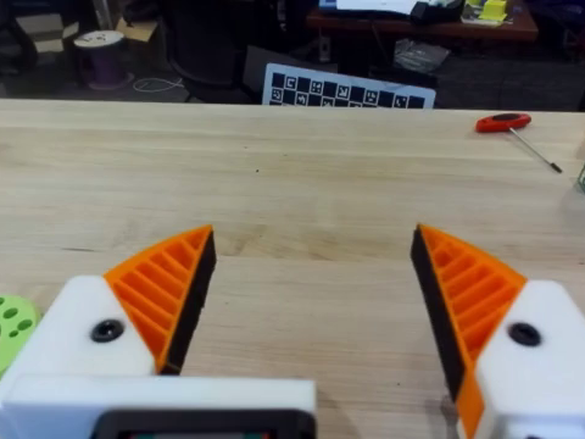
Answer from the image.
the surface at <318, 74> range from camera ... 154.2 centimetres.
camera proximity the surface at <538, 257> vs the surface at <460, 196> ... The surface at <538, 257>.
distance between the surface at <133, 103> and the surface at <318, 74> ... 99.4 centimetres.
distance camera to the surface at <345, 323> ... 34.9 centimetres.
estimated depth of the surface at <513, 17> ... 129.2 centimetres.
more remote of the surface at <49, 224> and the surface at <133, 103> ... The surface at <133, 103>.
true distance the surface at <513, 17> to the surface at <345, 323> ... 131.4 centimetres.
